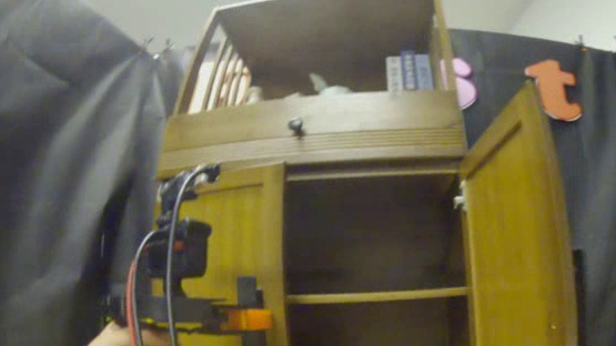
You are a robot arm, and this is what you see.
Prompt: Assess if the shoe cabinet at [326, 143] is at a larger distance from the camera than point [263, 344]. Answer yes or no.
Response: Yes.

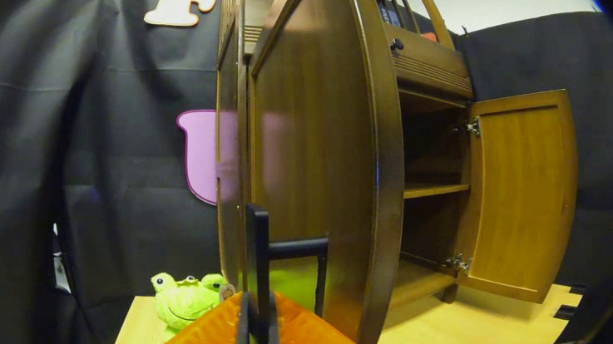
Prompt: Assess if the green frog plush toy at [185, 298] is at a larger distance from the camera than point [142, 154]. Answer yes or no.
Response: No.

